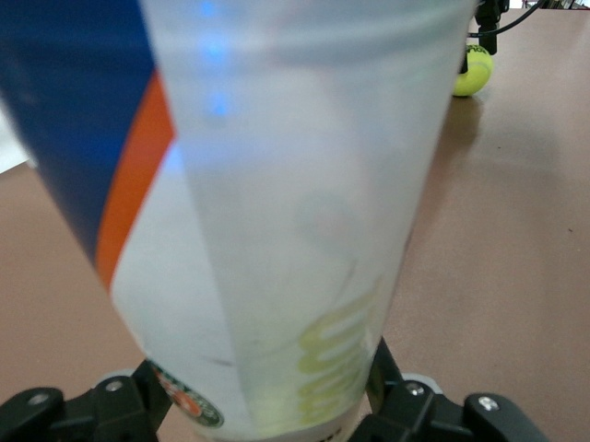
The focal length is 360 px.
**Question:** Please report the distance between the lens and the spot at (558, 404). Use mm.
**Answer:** 188

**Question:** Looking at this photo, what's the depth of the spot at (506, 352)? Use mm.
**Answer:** 211

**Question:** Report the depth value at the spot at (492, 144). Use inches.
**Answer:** 15.5

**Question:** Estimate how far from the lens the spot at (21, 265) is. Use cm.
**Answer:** 29.0

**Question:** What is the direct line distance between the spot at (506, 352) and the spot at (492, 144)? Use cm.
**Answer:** 26.4

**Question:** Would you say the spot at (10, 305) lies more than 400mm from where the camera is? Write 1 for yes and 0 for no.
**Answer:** 0

